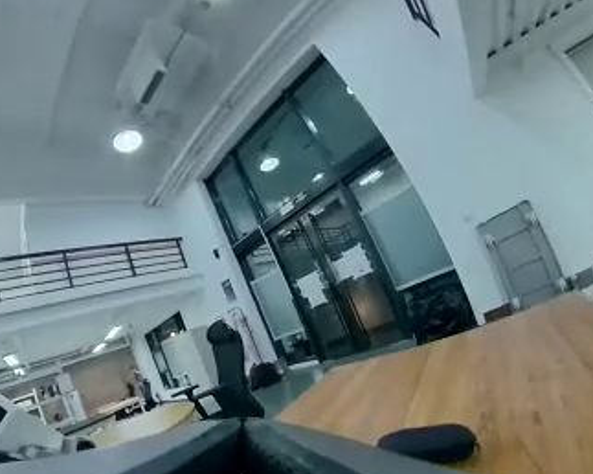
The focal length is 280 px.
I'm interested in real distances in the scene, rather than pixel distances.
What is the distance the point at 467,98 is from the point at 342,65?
1721 millimetres

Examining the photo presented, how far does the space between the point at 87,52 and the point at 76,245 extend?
3342mm

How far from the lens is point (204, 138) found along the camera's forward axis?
5.040m

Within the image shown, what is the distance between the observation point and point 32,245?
3616mm

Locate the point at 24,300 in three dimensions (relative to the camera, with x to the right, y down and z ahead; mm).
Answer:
(-4085, 816, 2919)

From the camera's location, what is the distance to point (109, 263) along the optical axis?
14.325 ft

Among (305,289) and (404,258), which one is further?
(305,289)

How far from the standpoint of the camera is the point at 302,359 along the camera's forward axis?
4.810 metres

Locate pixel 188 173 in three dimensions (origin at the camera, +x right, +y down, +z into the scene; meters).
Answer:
(-2.230, -1.390, 5.575)

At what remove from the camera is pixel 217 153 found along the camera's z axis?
17.097ft

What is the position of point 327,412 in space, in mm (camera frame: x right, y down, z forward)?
(106, 497, 706)

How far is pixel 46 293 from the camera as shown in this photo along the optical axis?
127.08 inches

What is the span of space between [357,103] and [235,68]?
2.100 meters

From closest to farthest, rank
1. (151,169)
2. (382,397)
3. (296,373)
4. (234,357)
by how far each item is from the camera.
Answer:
(382,397), (234,357), (296,373), (151,169)

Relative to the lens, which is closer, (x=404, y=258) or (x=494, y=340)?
(x=494, y=340)

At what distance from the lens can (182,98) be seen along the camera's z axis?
15.178 feet

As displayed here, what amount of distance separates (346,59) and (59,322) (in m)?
5.917

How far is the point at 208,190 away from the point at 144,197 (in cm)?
164.6

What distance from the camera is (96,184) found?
4.953 m

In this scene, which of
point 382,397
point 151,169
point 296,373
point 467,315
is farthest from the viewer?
point 151,169

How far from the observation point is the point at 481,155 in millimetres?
2847

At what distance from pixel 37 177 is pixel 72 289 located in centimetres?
239.9

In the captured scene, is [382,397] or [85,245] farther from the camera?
[85,245]
